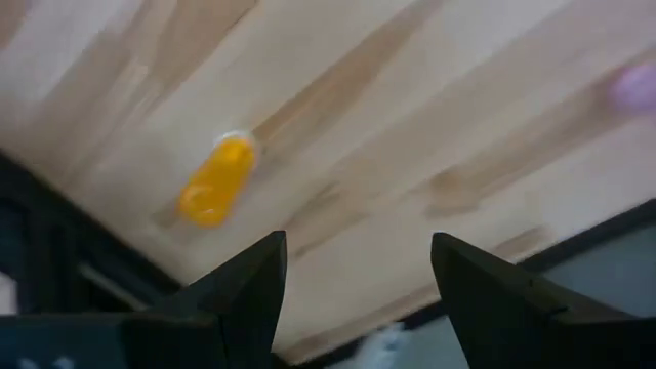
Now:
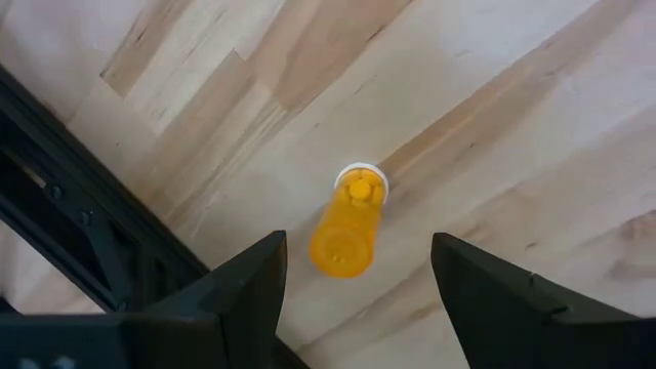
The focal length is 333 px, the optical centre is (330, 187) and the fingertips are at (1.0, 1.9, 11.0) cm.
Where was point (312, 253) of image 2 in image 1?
[182, 205]
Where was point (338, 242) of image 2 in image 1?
[212, 198]
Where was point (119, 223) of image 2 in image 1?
[7, 196]
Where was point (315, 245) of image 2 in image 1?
[187, 200]
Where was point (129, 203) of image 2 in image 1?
[16, 169]
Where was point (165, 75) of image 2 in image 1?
[35, 49]
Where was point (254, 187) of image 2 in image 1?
[144, 151]
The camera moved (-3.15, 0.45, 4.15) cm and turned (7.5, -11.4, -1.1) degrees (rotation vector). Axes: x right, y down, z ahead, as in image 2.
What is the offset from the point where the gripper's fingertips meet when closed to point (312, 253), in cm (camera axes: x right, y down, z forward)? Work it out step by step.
Same point in image 1: (182, 205)
Lens distortion: small
Without the rotation = (182, 205) rotated by (-7.5, 11.4, 1.1) degrees = (254, 245)
Disparity in x = 254 - 312 = -58 px
Pixels from centre = 254 - 330 = -76 px
Depth = (focal length * move right - pixels from centre * move ahead) / disparity = (333 * (-3.15) - (-76) * 4.15) / (-58) = (-1048.95 - (-315.4)) / (-58) = -733.55 / (-58) = 12.6 cm
Right of the camera = (x - centre x) * depth / focal length = (312 - 330) * 12.6 / 333 = -0.7 cm
Down from the camera = (y - centre y) * depth / focal length = (253 - 187) * 12.6 / 333 = 2.5 cm
Offset = (right, down, depth) - fingertips = (-0.7, 2.5, 12.6) - (1.0, 1.9, 11.0) = (-1.7, 0.6, 1.6) cm
Would the fingertips close on that exact spot? maybe
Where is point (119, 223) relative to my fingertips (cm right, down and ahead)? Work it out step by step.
Same point in image 1: (7, 196)
Lens distortion: small
Without the rotation = (7, 196) rotated by (-7.5, 11.4, 1.1) degrees = (113, 231)
Disparity in y = 231 - 223 = 8 px, too small to triangulate
Depth by eye ~ 20.0 cm
Right of the camera = (x - centre x) * depth / focal length = (119 - 330) * 20.0 / 333 = -12.7 cm
Down from the camera = (y - centre y) * depth / focal length = (223 - 187) * 20.0 / 333 = 2.2 cm
Offset = (right, down, depth) - fingertips = (-12.7, 2.2, 20.0) - (1.0, 1.9, 11.0) = (-13.7, 0.3, 9.0) cm
Would the fingertips close on that exact spot? no
